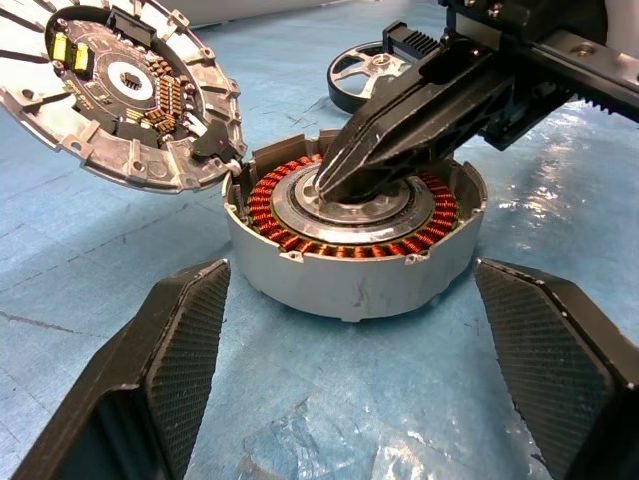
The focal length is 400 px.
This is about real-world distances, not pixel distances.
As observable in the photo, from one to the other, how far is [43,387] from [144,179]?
66 millimetres

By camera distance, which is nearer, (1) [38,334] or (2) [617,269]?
(1) [38,334]

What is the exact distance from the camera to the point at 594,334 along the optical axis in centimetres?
6.5

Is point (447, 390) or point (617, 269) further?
point (617, 269)

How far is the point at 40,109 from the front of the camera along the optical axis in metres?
0.10

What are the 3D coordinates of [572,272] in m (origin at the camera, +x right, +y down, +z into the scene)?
(0.097, 0.010, 0.149)

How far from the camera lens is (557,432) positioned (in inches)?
2.79

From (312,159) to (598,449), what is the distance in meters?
0.14

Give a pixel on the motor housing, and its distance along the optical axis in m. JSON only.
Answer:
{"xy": [351, 245], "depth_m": 0.125}

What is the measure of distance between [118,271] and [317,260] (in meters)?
0.09

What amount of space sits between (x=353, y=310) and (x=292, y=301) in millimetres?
20

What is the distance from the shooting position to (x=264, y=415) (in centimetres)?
10.3

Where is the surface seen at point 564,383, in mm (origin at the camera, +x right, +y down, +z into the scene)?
(43, 24, 69)

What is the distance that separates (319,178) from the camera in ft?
0.45

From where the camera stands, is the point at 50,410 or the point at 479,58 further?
the point at 479,58

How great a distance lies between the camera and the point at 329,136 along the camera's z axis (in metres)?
0.17

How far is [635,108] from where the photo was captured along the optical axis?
0.324ft

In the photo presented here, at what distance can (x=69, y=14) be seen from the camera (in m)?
0.12
